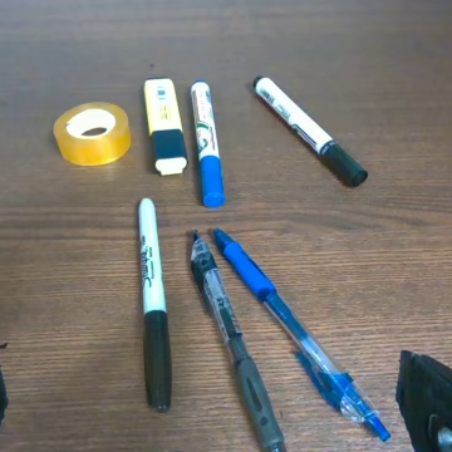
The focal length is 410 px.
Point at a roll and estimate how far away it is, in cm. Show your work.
Location: (92, 127)
Edges: (57, 141), (129, 127)
Apparent size = √((129 − 57)² + (141 − 127)²) = 73 px
Physical size ≈ 5.3 cm
Depth = focal length × physical size ÷ apparent size = 410 × 5.3 ÷ 73 = 29.8 cm
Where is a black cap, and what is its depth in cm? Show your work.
Location: (335, 157)
Edges: (324, 146), (360, 182)
Apparent size = √((360 − 324)² + (182 − 146)²) = 51 px
Physical size ≈ 3.9 cm
Depth = focal length × physical size ÷ apparent size = 410 × 3.9 ÷ 51 = 31.4 cm
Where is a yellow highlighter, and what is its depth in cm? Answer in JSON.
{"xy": [160, 87], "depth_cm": 34.5}
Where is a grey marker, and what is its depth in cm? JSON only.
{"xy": [204, 265], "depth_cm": 23.9}
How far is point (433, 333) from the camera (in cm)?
22.4
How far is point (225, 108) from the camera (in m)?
0.354
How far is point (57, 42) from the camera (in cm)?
42.4
